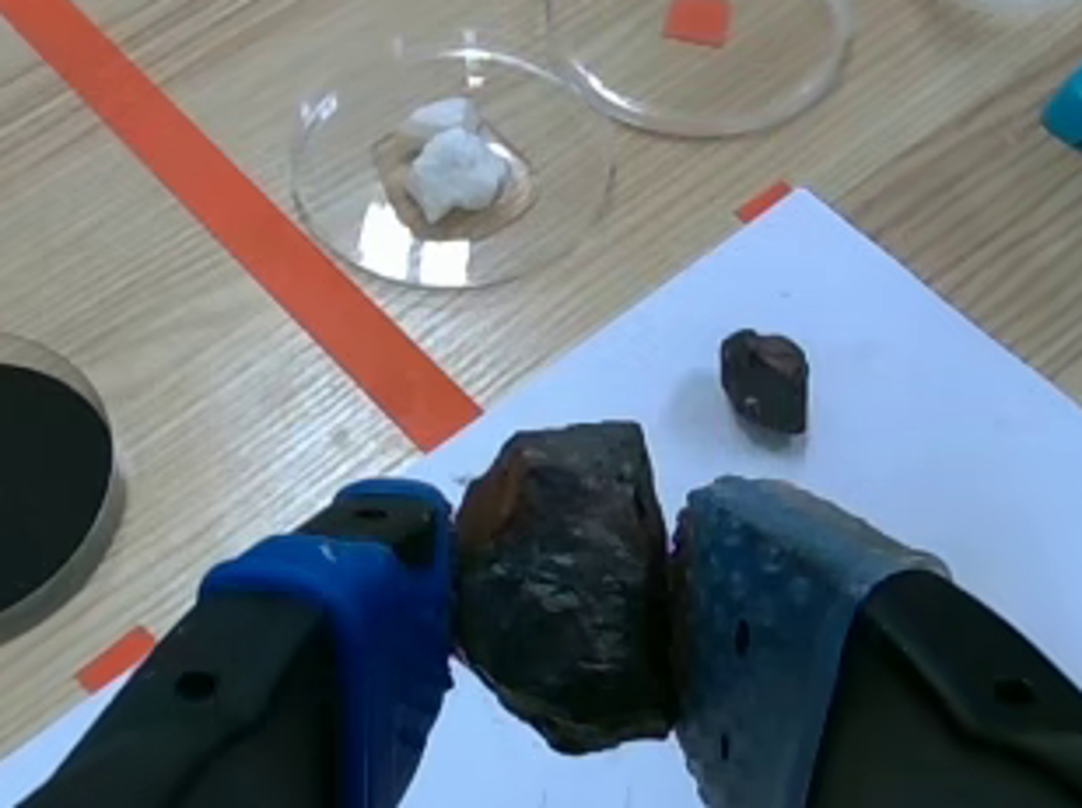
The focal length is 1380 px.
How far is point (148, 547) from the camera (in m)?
0.342
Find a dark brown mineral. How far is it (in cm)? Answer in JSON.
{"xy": [562, 533], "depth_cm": 13.4}
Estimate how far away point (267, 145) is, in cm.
40.5
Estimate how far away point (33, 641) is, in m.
0.330
